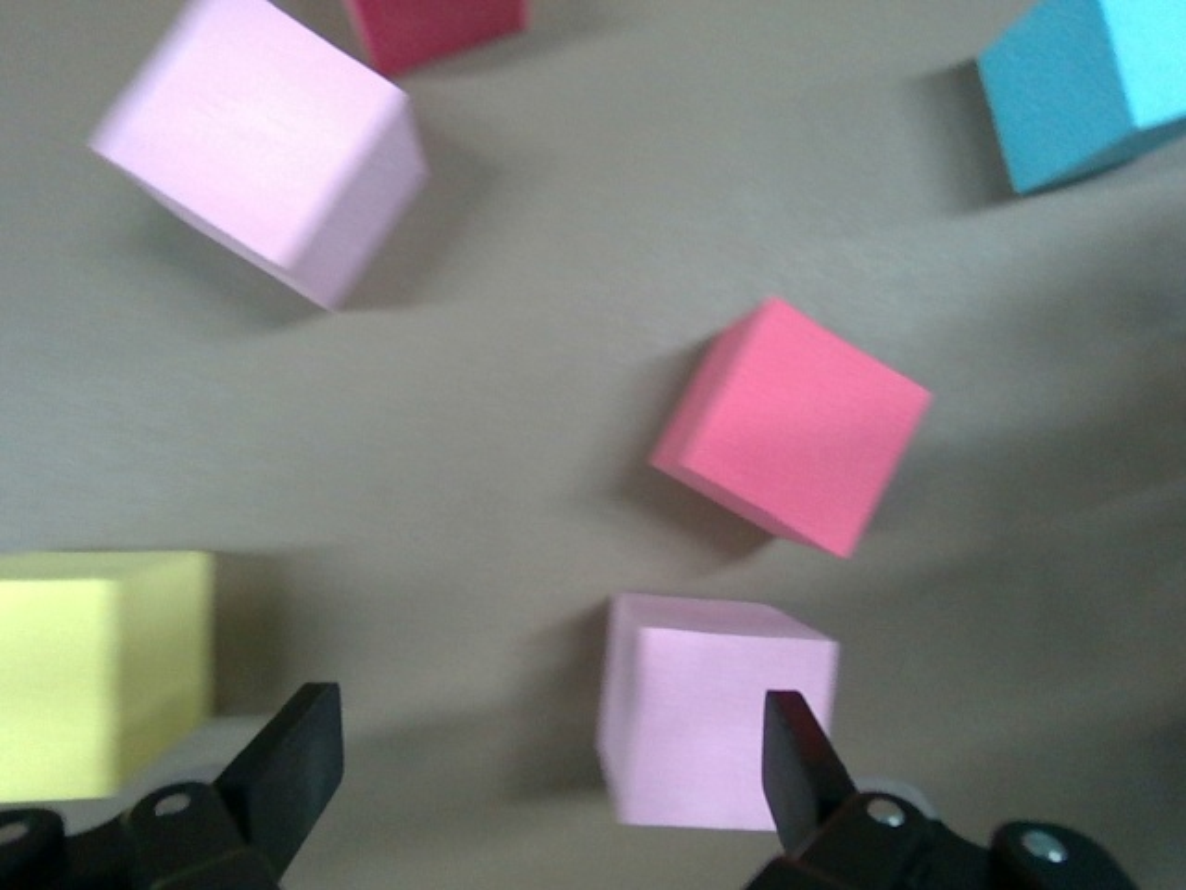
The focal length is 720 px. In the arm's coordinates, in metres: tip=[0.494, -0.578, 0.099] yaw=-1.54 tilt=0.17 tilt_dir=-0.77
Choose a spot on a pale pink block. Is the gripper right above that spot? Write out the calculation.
Pale pink block: pixel (256, 130)
Spot straight below the gripper: (538, 627)
Gap right in the image ≈ -0.079 m
Gap up in the image ≈ 0.158 m
Image right, in the arm's axes = (cos(yaw), sin(yaw)) = (cos(-1.54), sin(-1.54)) = (0.031, -1.000)
Image up, in the arm's axes = (-sin(yaw), cos(yaw)) = (1.000, 0.031)
Move = gap right * image right + gap up * image up = -0.079 * (0.031, -1.000) + 0.158 * (1.000, 0.031) = (0.156, 0.084) m
New position = tip + move = (0.494, -0.578) + (0.156, 0.084) = (0.650, -0.494) m
Length of the move = sqrt(0.156^2 + 0.084^2) = 0.177 m
Lined up (within 0.02 m)? 0.177 >= 0.02, so no
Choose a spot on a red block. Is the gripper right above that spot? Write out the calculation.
Red block: pixel (404, 36)
Spot straight below the gripper: (538, 627)
Gap right in the image ≈ -0.043 m
Gap up in the image ≈ 0.209 m
Image right, in the arm's axes = (cos(yaw), sin(yaw)) = (cos(-1.54), sin(-1.54)) = (0.031, -1.000)
Image up, in the arm's axes = (-sin(yaw), cos(yaw)) = (1.000, 0.031)
Move = gap right * image right + gap up * image up = -0.043 * (0.031, -1.000) + 0.209 * (1.000, 0.031) = (0.208, 0.049) m
New position = tip + move = (0.494, -0.578) + (0.208, 0.049) = (0.702, -0.529) m
Length of the move = sqrt(0.208^2 + 0.049^2) = 0.214 m
Lined up (within 0.02 m)? 0.214 >= 0.02, so no
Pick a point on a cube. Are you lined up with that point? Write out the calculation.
Cube: pixel (104, 631)
Spot straight below the gripper: (538, 627)
Gap right in the image ≈ -0.121 m
Gap up in the image ≈ 0.018 m
Image right, in the arm's axes = (cos(yaw), sin(yaw)) = (cos(-1.54), sin(-1.54)) = (0.031, -1.000)
Image up, in the arm's axes = (-sin(yaw), cos(yaw)) = (1.000, 0.031)
Move = gap right * image right + gap up * image up = -0.121 * (0.031, -1.000) + 0.018 * (1.000, 0.031) = (0.014, 0.122) m
New position = tip + move = (0.494, -0.578) + (0.014, 0.122) = (0.508, -0.456) m
Length of the move = sqrt(0.014^2 + 0.122^2) = 0.123 m
Lined up (within 0.02 m)? 0.123 >= 0.02, so no
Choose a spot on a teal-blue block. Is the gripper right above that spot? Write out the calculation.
Teal-blue block: pixel (1085, 78)
Spot straight below the gripper: (538, 627)
Gap right in the image ≈ 0.193 m
Gap up in the image ≈ 0.192 m
Image right, in the arm's axes = (cos(yaw), sin(yaw)) = (cos(-1.54), sin(-1.54)) = (0.031, -1.000)
Image up, in the arm's axes = (-sin(yaw), cos(yaw)) = (1.000, 0.031)
Move = gap right * image right + gap up * image up = 0.193 * (0.031, -1.000) + 0.192 * (1.000, 0.031) = (0.198, -0.187) m
New position = tip + move = (0.494, -0.578) + (0.198, -0.187) = (0.692, -0.765) m
Length of the move = sqrt(0.198^2 + (-0.187)^2) = 0.272 m
Lined up (within 0.02 m)? 0.272 >= 0.02, so no
